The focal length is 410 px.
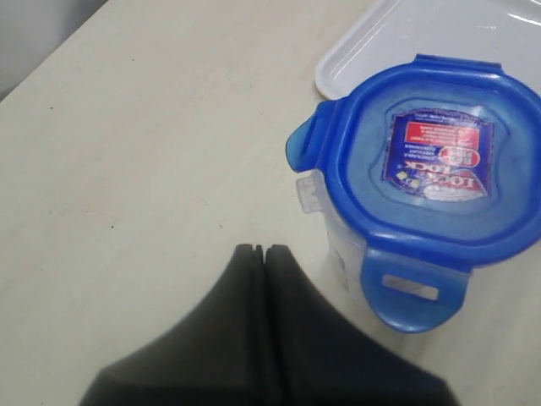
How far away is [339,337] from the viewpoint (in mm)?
71

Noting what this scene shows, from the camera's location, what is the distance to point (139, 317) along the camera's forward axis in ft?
1.062

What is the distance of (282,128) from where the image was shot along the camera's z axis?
0.372m

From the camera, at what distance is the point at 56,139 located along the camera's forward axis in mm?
415

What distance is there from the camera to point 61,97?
0.437 metres

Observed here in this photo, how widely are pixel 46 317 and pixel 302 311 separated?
1.075 ft

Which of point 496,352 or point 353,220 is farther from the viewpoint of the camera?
point 496,352

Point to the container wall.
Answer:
(339, 246)

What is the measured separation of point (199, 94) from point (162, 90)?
3.9cm

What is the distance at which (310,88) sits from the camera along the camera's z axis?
385 millimetres

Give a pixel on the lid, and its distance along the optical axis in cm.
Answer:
[423, 161], 15.4 cm

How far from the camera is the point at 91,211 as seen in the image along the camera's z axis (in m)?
0.373

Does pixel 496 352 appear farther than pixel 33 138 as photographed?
No

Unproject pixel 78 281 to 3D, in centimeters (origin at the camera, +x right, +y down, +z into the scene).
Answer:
(-15.7, 8.0, 34.7)

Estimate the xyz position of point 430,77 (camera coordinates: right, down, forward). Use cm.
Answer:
(6.5, -4.3, 16.8)

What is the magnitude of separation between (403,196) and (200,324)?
0.097m

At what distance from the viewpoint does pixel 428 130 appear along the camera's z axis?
159 millimetres

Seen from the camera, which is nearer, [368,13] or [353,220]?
[353,220]

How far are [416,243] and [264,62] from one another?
305mm
